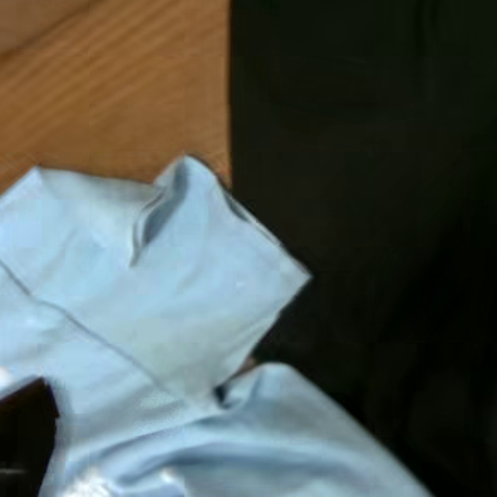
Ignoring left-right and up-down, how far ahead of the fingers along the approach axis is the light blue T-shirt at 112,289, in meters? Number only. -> 0.194
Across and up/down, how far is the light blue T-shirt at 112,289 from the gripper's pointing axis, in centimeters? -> left by 10.7, down by 9.5
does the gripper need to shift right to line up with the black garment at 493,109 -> Yes
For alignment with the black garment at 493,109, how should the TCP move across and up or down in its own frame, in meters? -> right by 0.111, up by 0.024
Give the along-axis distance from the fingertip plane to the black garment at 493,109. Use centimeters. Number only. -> 17.9
